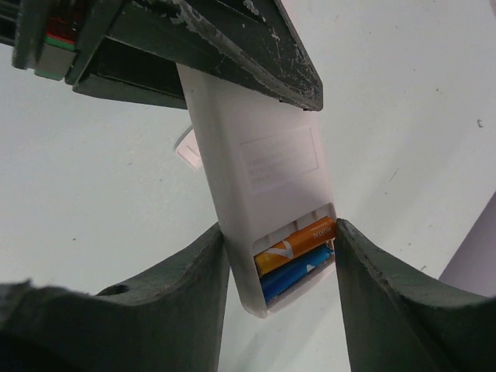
Where does the orange battery at (308,238) sit laterally compared with the fingertips in millimeters? Positive means left. -11
Tell me the sideways offset of the blue battery at (287,274) relative to the end effector. In millimeters, please. Use signs: + is left. -3
